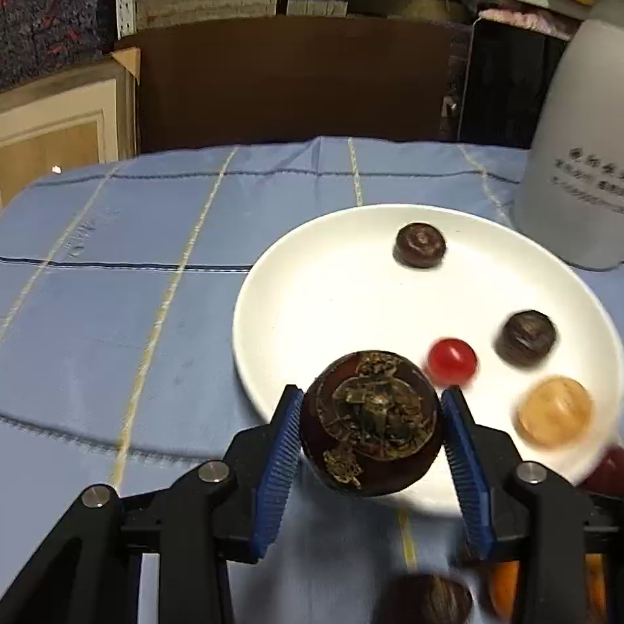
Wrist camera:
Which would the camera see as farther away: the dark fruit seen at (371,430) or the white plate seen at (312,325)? the white plate
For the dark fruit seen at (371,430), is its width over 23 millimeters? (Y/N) Y
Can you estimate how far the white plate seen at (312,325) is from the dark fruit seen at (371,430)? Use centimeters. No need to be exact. 17 centimeters
